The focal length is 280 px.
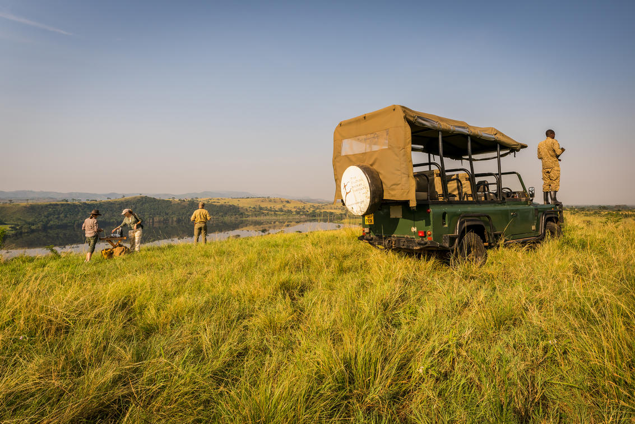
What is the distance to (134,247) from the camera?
11.5 metres

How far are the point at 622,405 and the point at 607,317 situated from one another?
1045 millimetres

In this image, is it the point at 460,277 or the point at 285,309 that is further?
the point at 460,277

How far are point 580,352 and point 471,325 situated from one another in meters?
0.78

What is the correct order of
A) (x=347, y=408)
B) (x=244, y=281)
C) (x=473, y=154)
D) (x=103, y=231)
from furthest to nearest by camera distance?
1. (x=103, y=231)
2. (x=473, y=154)
3. (x=244, y=281)
4. (x=347, y=408)

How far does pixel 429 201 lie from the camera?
5.07m

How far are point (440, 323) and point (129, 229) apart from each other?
1250cm

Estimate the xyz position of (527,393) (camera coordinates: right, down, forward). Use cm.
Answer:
(140, 121, 189)

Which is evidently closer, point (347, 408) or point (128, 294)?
point (347, 408)

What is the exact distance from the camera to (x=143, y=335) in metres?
3.03

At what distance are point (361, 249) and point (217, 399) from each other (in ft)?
19.6

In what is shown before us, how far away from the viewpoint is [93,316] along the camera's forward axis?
3.24 meters

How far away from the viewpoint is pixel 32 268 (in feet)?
25.5

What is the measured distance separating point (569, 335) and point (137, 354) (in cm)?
372

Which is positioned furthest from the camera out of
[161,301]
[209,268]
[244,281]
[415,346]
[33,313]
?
[209,268]

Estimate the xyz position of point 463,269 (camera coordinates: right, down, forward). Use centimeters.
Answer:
(247, 97, 479)

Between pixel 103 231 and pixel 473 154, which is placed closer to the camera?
pixel 473 154

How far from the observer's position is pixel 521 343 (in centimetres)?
251

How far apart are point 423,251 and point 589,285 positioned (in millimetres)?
2638

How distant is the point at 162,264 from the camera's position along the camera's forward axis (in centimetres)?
745

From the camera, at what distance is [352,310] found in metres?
3.12

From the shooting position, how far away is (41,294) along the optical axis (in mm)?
3592

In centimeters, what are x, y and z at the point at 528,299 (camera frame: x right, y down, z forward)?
(245, 102, 328)
